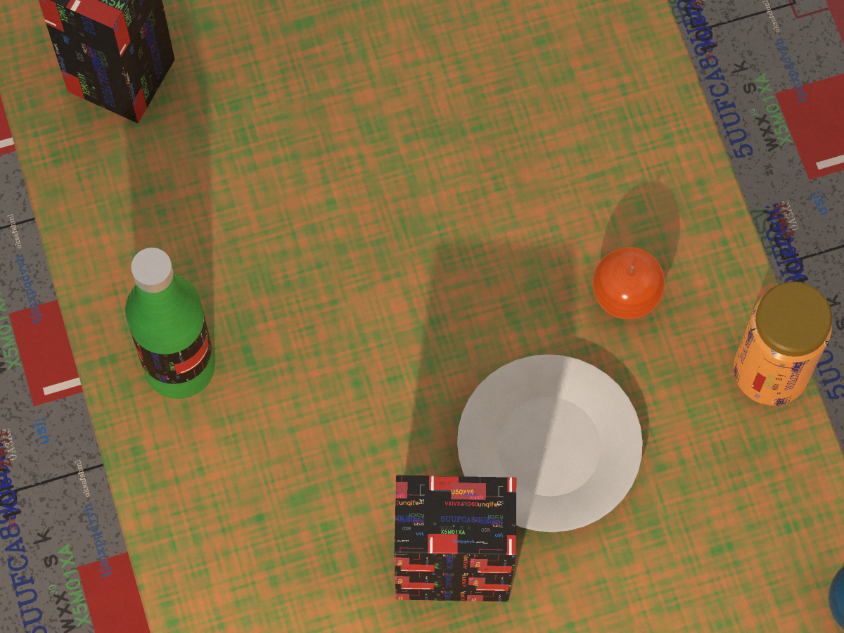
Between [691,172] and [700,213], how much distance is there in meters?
0.039

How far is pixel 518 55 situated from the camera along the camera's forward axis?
6.960 ft

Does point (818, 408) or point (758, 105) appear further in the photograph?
point (758, 105)

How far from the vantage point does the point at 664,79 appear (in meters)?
2.114

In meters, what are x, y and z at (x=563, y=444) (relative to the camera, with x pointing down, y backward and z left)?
(0.106, -1.997, -0.117)

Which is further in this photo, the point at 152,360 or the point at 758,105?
the point at 758,105

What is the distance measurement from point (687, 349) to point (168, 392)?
1.431 feet

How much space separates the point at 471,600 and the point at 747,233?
1.311 feet

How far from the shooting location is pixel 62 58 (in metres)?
2.039

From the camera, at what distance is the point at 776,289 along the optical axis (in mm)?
1901

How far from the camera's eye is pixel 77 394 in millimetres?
2831

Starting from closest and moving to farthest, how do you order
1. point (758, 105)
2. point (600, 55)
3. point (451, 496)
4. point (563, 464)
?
point (451, 496), point (563, 464), point (600, 55), point (758, 105)

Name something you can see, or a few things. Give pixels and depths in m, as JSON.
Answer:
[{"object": "bottle", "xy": [168, 327], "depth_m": 1.869}, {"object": "jar", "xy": [783, 343], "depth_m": 1.886}]

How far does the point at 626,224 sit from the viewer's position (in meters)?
2.068

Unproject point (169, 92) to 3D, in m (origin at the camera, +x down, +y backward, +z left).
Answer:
(-0.196, -2.108, 0.220)

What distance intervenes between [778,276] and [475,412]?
97.5cm

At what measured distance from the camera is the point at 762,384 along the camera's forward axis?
196.7 centimetres

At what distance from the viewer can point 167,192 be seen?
2.077m
